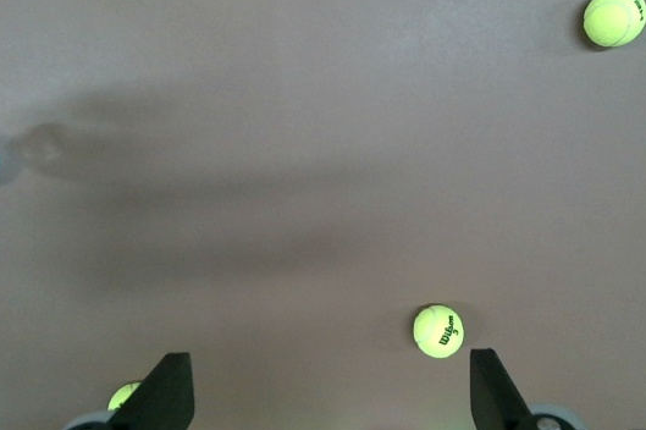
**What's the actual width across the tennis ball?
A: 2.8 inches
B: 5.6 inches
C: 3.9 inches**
A: 2.8 inches

